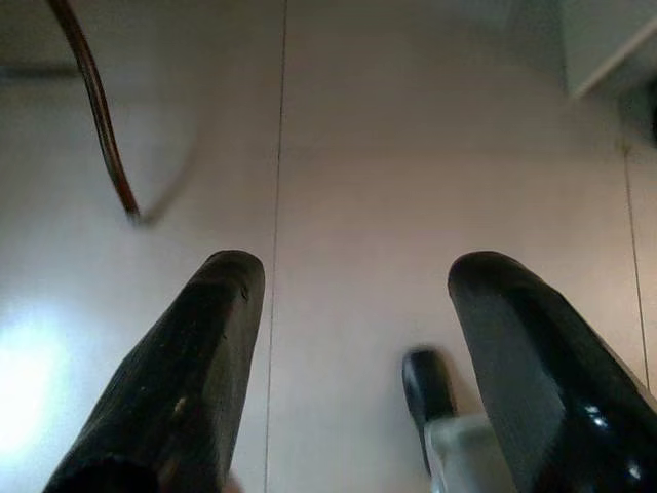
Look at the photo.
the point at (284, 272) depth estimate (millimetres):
669
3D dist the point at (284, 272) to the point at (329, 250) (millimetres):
79
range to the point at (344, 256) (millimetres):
671
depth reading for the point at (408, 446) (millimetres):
622
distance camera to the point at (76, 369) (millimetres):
662
